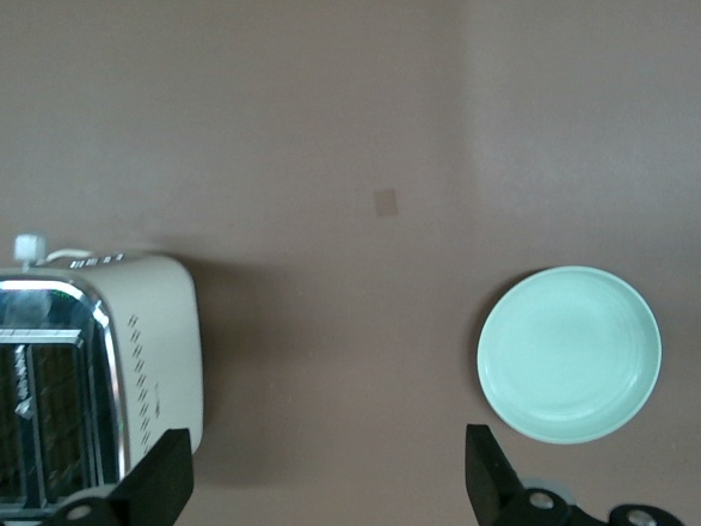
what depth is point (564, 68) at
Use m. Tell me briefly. The camera is separated from point (564, 68) by 0.486 m.
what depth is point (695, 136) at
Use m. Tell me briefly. The camera is separated from point (695, 136) by 0.483 m.
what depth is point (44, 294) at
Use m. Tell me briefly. The camera is separated from point (44, 294) by 0.361 m.
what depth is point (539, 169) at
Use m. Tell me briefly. The camera is separated from point (539, 169) by 0.499 m.
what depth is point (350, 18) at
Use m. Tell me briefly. The camera is separated from point (350, 18) by 0.495 m.
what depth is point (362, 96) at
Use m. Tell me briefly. The camera is separated from point (362, 96) by 0.504 m.
